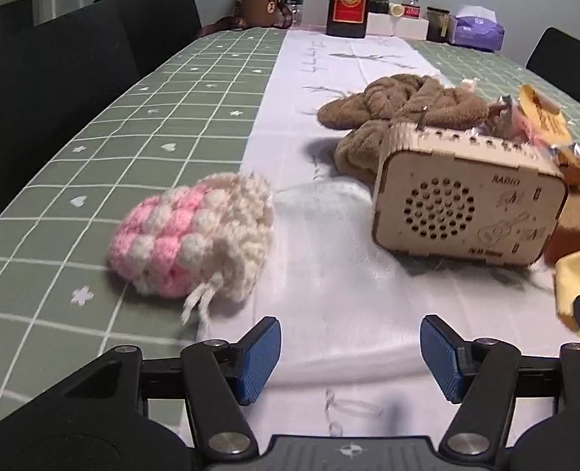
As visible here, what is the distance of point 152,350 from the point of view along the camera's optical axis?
7.41 inches

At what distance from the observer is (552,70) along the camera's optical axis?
784 mm

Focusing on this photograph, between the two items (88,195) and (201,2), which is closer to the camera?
(88,195)

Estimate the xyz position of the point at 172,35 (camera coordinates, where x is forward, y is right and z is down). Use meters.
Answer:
(0.724, -0.247, -0.392)

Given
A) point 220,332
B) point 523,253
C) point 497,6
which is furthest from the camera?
point 497,6

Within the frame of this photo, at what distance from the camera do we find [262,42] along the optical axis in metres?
0.785

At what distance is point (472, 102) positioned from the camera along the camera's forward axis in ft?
0.976

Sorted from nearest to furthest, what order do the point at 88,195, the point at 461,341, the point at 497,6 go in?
the point at 461,341
the point at 88,195
the point at 497,6

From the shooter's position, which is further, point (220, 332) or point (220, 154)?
point (220, 154)

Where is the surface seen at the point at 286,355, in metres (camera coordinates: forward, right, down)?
(0.190, -0.003, 0.057)

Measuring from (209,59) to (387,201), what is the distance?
0.541 meters

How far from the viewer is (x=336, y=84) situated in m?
0.546

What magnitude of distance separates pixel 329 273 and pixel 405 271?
46mm

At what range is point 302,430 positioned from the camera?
6.23 inches

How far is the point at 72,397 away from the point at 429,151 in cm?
19.7

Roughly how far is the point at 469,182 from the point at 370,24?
89.9 centimetres

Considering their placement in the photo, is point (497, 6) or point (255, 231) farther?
point (497, 6)

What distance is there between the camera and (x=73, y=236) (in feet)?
0.840

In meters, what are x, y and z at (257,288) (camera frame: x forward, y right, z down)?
(0.226, -0.018, 0.029)

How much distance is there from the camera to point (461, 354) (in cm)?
10.0

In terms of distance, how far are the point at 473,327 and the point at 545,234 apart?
0.080 metres

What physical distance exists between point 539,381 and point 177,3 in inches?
36.94

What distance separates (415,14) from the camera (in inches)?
36.80
